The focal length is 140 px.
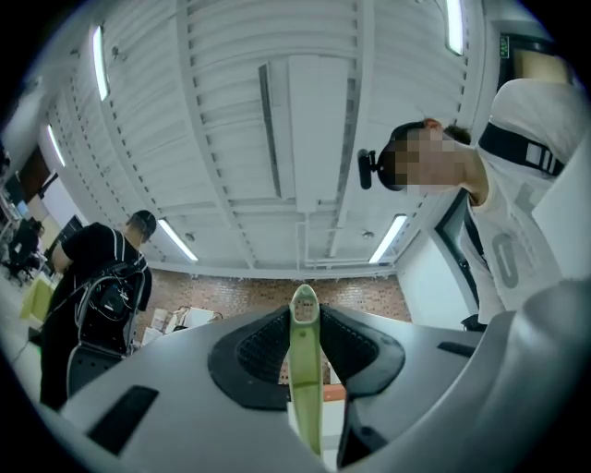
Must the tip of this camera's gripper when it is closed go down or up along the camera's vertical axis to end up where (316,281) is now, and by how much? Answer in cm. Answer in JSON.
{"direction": "down", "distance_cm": 93.0}

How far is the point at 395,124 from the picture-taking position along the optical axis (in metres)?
1.188

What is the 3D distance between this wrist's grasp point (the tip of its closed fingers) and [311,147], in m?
1.439

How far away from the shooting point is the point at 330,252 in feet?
8.961

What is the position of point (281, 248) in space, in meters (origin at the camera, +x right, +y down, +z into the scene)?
(-0.411, 0.270, 2.898)

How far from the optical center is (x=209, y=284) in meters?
2.811

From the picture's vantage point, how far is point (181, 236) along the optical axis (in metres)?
2.612

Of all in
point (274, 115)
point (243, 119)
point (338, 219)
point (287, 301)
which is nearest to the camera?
point (274, 115)

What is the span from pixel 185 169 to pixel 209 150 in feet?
1.860

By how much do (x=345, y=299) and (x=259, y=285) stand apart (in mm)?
1819

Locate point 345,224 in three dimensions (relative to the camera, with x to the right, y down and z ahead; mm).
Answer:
(791, -197, 2386)

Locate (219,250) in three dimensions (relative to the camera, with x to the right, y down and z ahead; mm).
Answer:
(-1869, 338, 2931)

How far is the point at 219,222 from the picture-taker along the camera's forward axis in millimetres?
2322

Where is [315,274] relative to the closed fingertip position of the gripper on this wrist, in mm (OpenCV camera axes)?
(308, 788, 2846)

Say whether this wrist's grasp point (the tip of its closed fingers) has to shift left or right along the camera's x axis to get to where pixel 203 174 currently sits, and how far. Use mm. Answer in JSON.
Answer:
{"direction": "left", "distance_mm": 1241}

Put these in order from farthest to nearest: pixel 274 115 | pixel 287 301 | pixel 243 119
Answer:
pixel 287 301, pixel 243 119, pixel 274 115

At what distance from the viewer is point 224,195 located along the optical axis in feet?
6.253

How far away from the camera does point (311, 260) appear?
274.2 centimetres

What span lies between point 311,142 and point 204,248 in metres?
3.109

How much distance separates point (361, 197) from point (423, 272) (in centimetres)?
190.6

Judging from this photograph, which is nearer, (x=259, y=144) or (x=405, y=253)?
(x=259, y=144)

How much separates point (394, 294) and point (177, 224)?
15.923 ft

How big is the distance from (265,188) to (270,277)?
1.919 m

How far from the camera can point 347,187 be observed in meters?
1.678

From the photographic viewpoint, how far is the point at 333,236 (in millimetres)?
2459

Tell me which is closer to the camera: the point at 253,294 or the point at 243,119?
the point at 243,119

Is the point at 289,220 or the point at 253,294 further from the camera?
the point at 253,294
